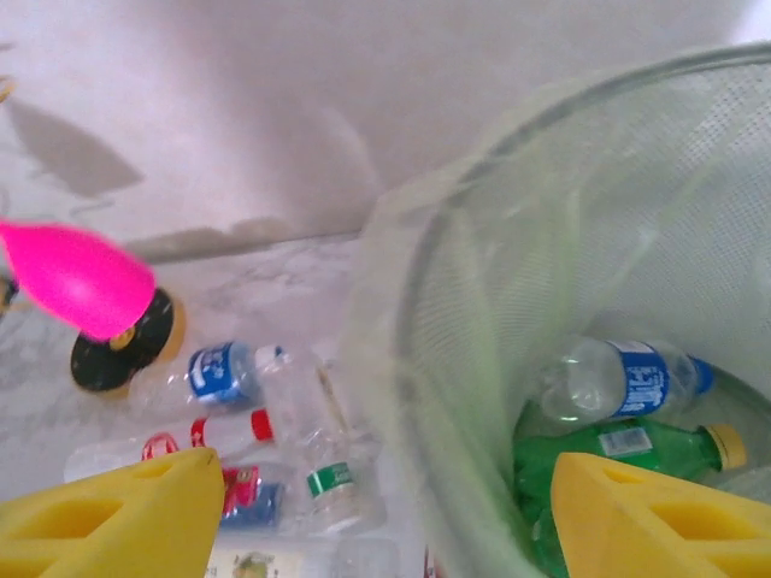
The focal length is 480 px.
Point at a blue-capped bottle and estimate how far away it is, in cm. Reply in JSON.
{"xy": [598, 379], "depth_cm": 32.6}
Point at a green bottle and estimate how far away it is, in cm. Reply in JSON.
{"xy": [639, 442], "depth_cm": 33.2}
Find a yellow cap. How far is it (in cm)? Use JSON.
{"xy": [727, 438], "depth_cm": 33.6}
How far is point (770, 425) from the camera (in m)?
0.355
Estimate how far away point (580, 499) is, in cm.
8.2
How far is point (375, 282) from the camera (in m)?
0.193
